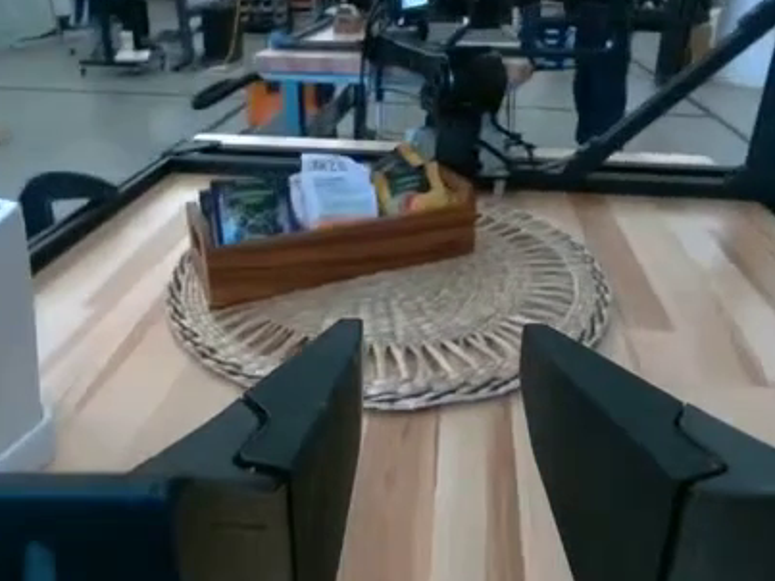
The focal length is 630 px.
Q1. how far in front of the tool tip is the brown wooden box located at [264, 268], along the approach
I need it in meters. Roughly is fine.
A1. approximately 0.37 meters

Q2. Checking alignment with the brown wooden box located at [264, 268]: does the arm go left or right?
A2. left

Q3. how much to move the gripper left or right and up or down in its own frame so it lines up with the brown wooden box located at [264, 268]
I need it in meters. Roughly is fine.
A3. 0.12 meters to the left / 0.13 meters down

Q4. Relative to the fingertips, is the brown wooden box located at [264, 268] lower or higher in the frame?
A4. higher

